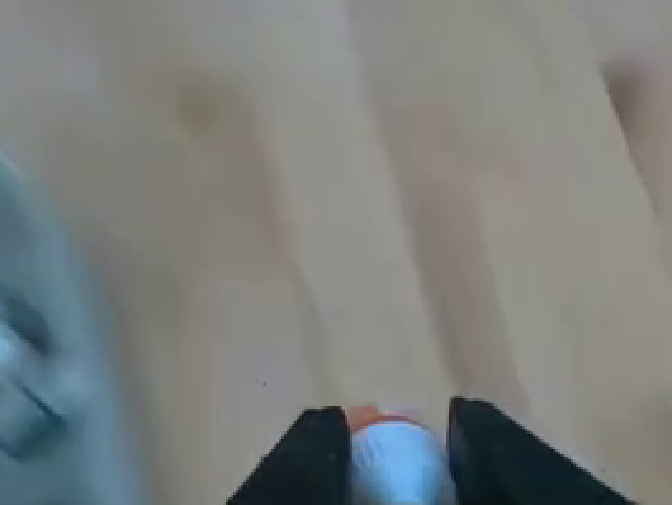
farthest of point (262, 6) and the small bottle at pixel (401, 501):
point (262, 6)
